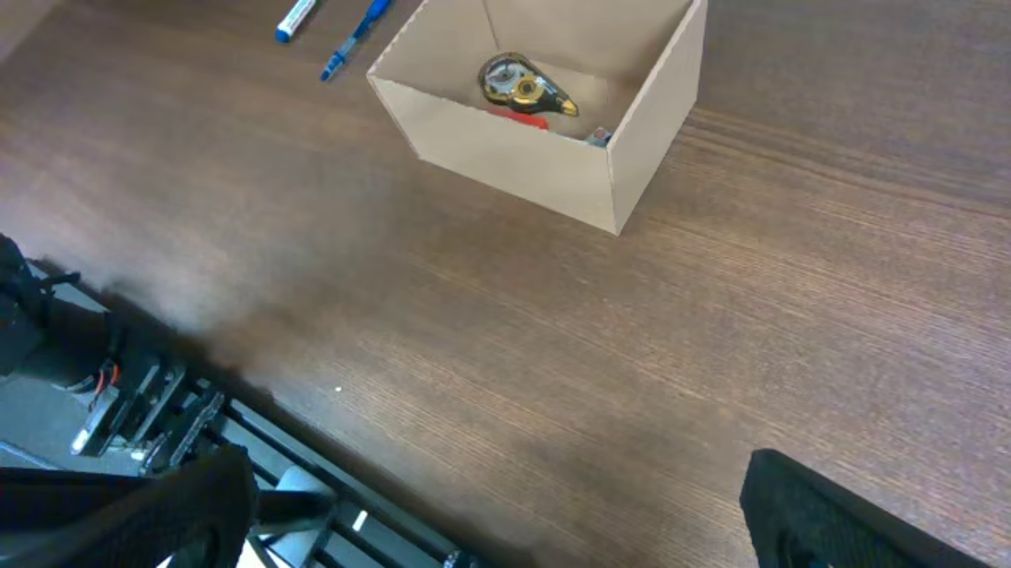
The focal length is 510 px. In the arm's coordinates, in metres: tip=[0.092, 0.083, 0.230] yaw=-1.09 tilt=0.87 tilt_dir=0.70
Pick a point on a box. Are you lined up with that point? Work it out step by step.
Box: pixel (616, 48)
Going straight down, the gripper lands at: (601, 495)
Error right in the image ≈ 0.039 m
Error up in the image ≈ 0.323 m
Image right, in the arm's axes = (cos(yaw), sin(yaw)) = (cos(-1.09), sin(-1.09)) = (0.462, -0.887)
Image up, in the arm's axes = (-sin(yaw), cos(yaw)) = (0.887, 0.462)
Move = error right × image right + error up × image up = 0.039 × (0.462, -0.887) + 0.323 × (0.887, 0.462) = (0.305, 0.115) m
Target = tip + move = (0.092, 0.083) + (0.305, 0.115) = (0.397, 0.198) m
Length of the move = √(0.305² + 0.115²) = 0.326 m
Lined up (within 0.02 m)? 0.326 ≥ 0.02, so no
